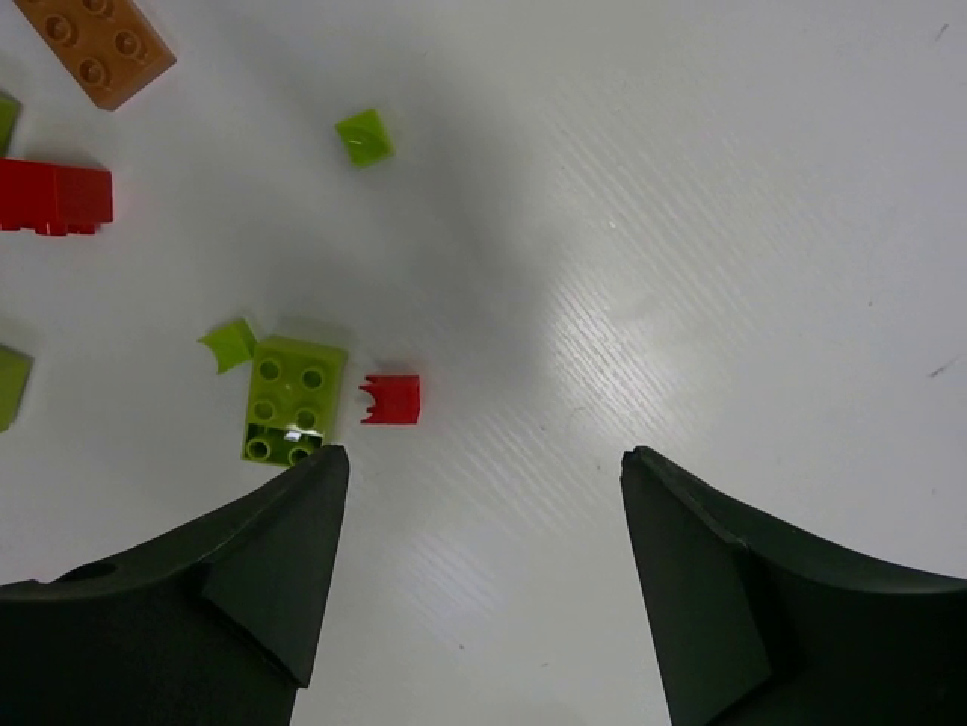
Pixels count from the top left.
Operator: A hand reaching in from which edge of the photo is more likely to knock the large red lego at (52, 200), left or right?
Robot: left
Operator: Which direction in the picture, left or right, would the large red lego at (52, 200) travel if it were pushed directly toward the gripper?
Robot: right
